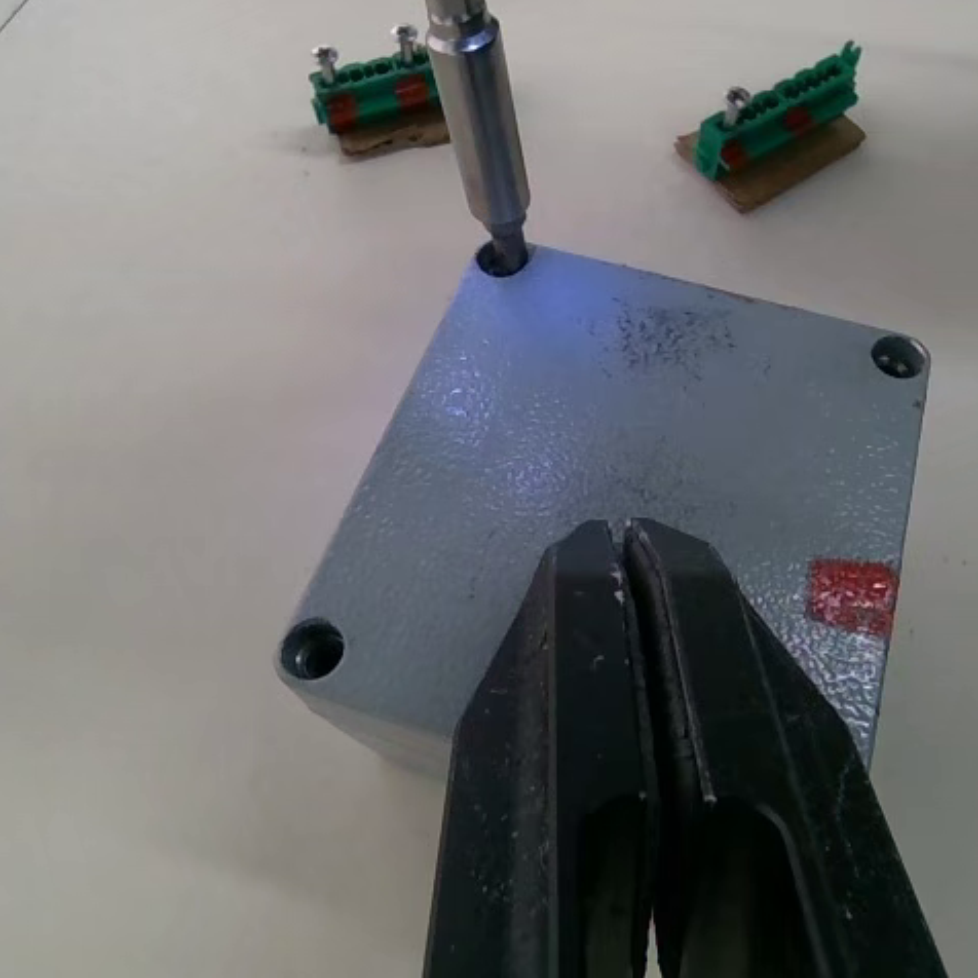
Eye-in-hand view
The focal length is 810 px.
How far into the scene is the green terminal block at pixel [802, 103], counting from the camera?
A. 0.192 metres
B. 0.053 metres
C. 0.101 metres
A. 0.192 metres
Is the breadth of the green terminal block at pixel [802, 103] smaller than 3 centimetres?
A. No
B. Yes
B. Yes
